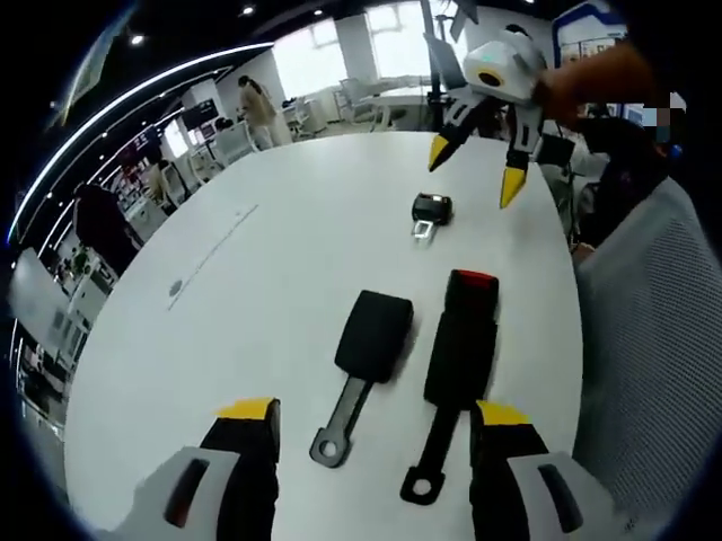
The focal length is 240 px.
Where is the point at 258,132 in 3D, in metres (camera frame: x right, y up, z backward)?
(-1.636, 2.253, -2.696)

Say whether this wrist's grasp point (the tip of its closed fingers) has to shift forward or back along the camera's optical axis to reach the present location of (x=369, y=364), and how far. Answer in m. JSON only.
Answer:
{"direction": "forward", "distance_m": 0.071}

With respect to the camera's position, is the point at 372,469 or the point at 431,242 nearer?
the point at 372,469

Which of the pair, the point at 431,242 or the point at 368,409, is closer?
the point at 368,409

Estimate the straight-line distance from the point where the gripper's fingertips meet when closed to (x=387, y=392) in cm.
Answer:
8.0

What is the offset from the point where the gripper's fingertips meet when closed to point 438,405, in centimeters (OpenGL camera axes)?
(5.0, -3.6, -5.1)

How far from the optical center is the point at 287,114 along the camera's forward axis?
3.001 metres

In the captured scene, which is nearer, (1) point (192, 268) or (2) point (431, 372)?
(2) point (431, 372)

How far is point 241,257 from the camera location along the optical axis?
0.336m

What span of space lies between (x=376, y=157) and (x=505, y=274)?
15.72 inches

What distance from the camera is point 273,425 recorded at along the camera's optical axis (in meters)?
0.080

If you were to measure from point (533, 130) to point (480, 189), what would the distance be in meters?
0.175

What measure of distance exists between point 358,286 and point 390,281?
0.036 metres

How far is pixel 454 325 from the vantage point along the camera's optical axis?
18.5 centimetres

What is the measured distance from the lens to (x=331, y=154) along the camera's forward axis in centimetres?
55.0

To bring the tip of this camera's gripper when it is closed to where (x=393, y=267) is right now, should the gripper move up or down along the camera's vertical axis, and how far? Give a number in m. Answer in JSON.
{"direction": "up", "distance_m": 0.079}

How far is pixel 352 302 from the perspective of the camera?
25.0 centimetres

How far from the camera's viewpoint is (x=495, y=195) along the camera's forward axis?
13.13 inches

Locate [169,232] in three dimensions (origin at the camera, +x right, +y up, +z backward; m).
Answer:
(-0.577, 0.153, -0.495)

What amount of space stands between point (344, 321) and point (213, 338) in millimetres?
174

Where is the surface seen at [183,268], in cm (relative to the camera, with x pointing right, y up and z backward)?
(-36.3, 3.3, -35.9)

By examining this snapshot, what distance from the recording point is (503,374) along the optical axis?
0.579 feet

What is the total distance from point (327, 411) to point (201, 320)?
0.738 feet

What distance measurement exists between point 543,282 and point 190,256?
58.7cm

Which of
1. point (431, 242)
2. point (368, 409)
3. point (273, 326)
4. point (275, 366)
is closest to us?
point (368, 409)

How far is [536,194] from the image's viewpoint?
0.325 meters

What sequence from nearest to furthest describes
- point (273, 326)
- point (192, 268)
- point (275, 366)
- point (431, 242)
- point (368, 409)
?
point (368, 409)
point (275, 366)
point (273, 326)
point (431, 242)
point (192, 268)
